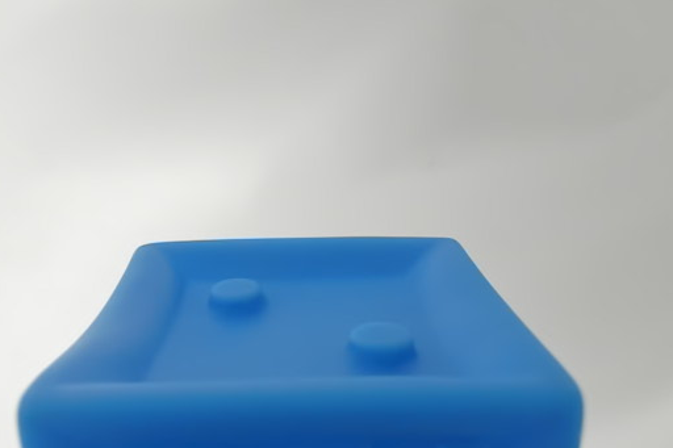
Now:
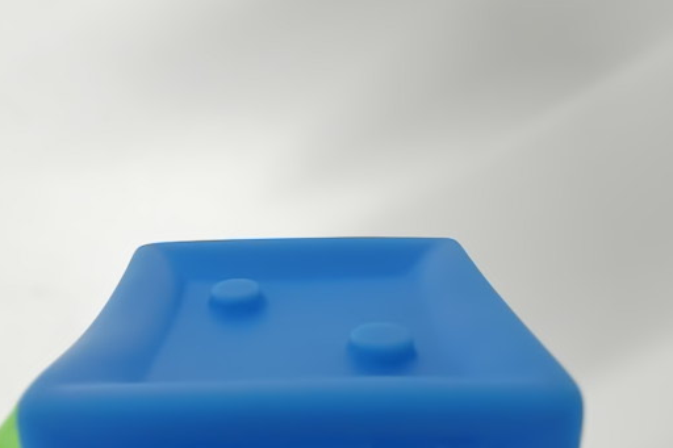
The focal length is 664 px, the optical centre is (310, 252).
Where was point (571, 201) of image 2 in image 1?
out of view
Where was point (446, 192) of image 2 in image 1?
out of view
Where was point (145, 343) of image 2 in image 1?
on the gripper
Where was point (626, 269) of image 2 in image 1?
out of view
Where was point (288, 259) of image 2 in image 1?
moved
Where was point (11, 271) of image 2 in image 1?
out of view
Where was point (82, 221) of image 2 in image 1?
out of view
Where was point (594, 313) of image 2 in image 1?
out of view
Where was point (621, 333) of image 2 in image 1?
out of view
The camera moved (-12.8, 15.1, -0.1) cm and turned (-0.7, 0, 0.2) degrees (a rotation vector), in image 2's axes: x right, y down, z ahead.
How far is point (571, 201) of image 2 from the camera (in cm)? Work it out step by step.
Match in image 1: out of view, so can't triangulate
Depth by eye ~ 27.4 cm
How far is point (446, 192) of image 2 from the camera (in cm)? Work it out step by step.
Match in image 1: out of view, so can't triangulate
Depth by eye ~ 27.4 cm
